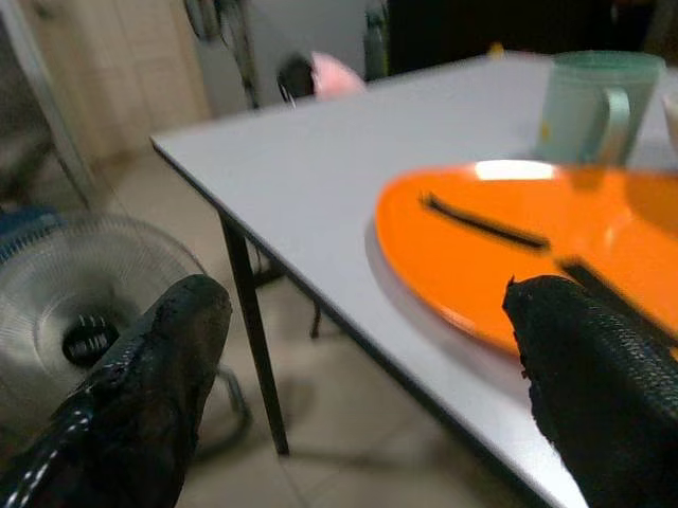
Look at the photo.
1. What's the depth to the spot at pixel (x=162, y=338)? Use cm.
The camera is 7.2 cm from the spot at pixel (x=162, y=338).
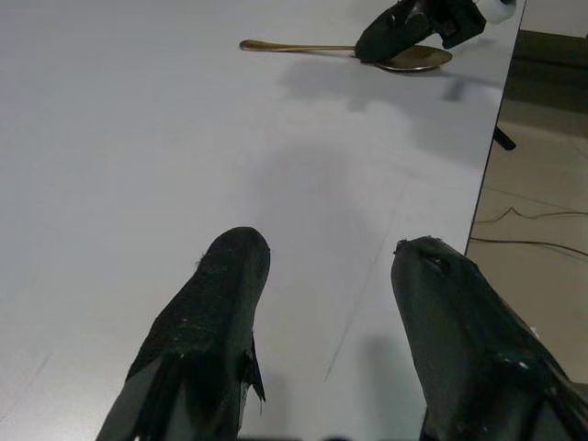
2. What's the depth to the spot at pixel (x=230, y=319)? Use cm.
The camera is 6.4 cm from the spot at pixel (x=230, y=319).
